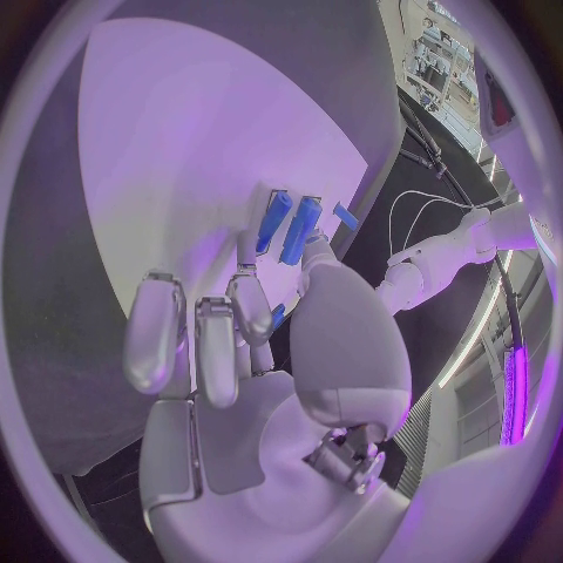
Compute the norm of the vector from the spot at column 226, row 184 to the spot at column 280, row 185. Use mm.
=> My estimate is 55mm.
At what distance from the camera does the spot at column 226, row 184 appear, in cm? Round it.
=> The spot at column 226, row 184 sits about 10cm away.
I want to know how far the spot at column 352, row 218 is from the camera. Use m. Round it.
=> Somewhere near 0.23m.
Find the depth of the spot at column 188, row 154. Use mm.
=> About 66mm from the camera.
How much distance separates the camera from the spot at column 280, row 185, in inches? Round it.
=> Roughly 5in from the viewpoint.
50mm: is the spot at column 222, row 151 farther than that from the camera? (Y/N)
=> Y
